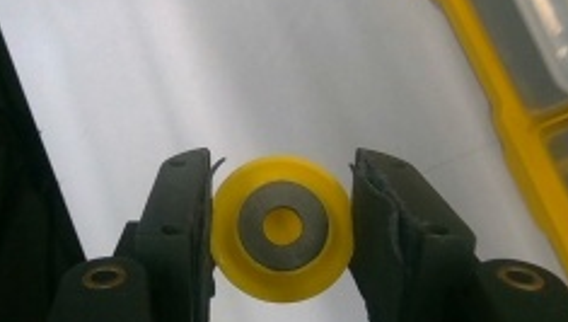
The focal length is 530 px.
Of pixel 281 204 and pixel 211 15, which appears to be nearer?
pixel 281 204

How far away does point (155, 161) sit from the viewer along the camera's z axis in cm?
34.2

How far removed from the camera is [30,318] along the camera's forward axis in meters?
0.38

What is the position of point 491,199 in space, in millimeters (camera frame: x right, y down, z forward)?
(133, 25, 350)

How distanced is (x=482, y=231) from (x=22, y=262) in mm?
330

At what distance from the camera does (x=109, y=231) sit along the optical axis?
33.3 centimetres

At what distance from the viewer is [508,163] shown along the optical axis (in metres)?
0.35

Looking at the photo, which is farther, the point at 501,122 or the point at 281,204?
the point at 501,122

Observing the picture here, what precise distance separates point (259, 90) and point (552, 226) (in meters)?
0.20

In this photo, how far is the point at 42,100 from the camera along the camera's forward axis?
0.34 meters

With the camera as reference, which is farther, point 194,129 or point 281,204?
point 194,129

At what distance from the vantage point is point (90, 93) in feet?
1.13

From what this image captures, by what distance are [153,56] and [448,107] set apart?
19.9cm

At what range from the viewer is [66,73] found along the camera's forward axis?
1.137ft

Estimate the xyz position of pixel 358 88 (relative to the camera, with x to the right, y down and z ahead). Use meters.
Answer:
(0.049, -0.048, 0.356)

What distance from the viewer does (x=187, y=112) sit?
348 mm

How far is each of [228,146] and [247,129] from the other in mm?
17

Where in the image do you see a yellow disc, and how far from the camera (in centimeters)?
(276, 282), 8.7 centimeters
